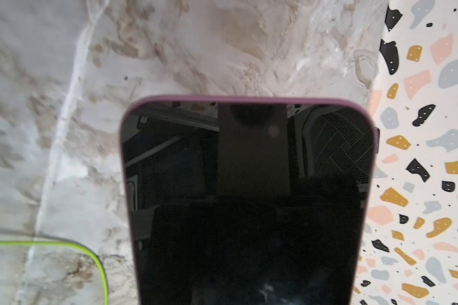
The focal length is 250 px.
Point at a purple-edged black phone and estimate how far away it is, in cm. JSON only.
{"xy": [246, 204], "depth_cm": 7.4}
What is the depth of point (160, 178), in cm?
7.1
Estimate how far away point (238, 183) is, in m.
0.072
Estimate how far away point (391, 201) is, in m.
0.541
